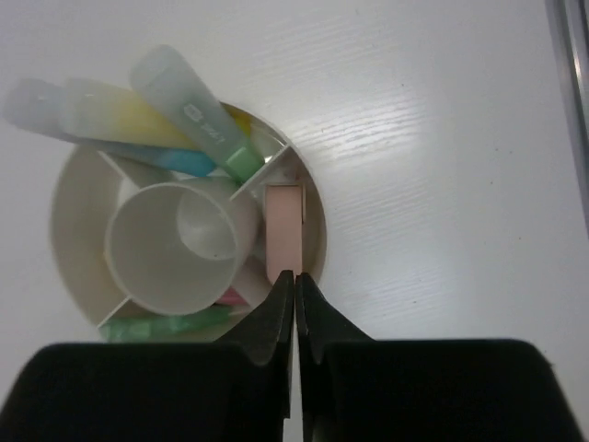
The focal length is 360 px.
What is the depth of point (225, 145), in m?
0.19
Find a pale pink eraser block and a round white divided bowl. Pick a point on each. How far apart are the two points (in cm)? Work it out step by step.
Pale pink eraser block: at (282, 203), depth ≈ 21.7 cm
Round white divided bowl: at (98, 184), depth ≈ 21.3 cm
Offset in the image plane ≈ 11.0 cm
Depth offset = 21.7 - 21.3 = 0.4 cm
Distance = sqrt(offset in the image plane^2 + depth offset^2) = sqrt(11.0^2 + 0.4^2) = 11.0 cm
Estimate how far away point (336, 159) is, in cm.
27.3
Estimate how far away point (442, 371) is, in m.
0.03
